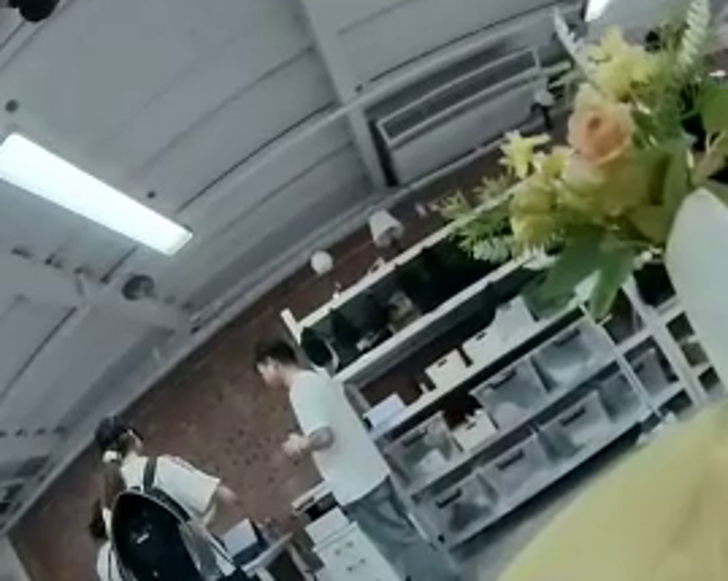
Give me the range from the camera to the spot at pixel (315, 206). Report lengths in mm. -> ~3654 mm.
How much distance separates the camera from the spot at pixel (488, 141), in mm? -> ~3364 mm.
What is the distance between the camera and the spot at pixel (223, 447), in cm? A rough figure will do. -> ~332 cm.
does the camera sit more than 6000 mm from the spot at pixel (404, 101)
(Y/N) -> N.
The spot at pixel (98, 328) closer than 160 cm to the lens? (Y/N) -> N.
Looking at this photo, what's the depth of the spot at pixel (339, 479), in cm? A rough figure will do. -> ~183 cm.
